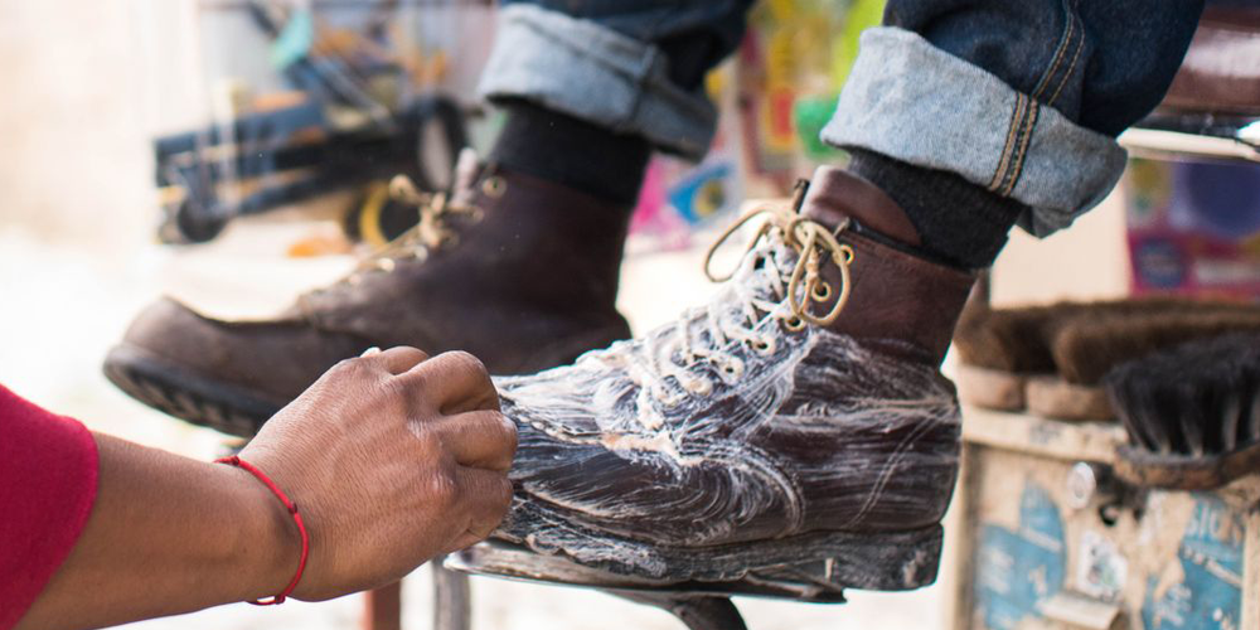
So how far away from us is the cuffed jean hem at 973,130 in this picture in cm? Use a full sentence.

The cuffed jean hem at 973,130 sits 107.7 cm from the camera.

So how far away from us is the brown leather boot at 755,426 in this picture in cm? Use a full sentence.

The image puts the brown leather boot at 755,426 at a depth of 106.8 cm.

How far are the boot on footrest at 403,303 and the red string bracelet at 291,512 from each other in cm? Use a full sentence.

The red string bracelet at 291,512 lies at a distance from the boot on footrest at 403,303 of about 45.9 cm.

